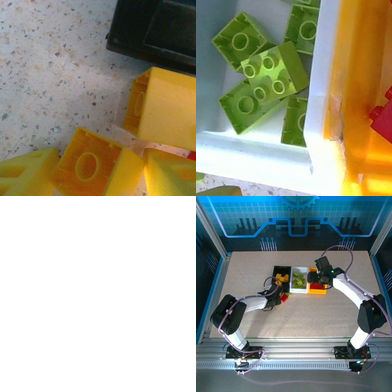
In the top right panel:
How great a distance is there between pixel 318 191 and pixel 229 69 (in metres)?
0.121

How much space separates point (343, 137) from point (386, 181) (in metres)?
0.044

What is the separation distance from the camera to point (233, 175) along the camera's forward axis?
0.242m

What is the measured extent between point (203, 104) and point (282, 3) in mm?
93

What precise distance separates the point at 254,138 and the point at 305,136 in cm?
9.7

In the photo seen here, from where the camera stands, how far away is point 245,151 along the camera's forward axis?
9.07 inches

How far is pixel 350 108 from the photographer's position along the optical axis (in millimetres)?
177

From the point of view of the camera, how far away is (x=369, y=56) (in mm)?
201

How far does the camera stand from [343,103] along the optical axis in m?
0.169

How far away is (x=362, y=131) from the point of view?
0.205m

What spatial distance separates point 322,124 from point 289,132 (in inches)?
2.77

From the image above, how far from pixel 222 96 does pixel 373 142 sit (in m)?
0.122

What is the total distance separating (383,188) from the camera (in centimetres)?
19.6

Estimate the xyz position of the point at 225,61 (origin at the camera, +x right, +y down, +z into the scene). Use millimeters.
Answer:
(-51, -29, 283)

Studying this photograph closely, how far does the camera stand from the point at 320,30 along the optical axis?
0.177 m

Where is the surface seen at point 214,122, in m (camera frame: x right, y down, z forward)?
(-0.057, 0.017, 0.278)

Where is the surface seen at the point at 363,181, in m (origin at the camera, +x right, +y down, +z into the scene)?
(0.039, 0.047, 0.197)

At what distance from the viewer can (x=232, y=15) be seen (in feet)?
0.926
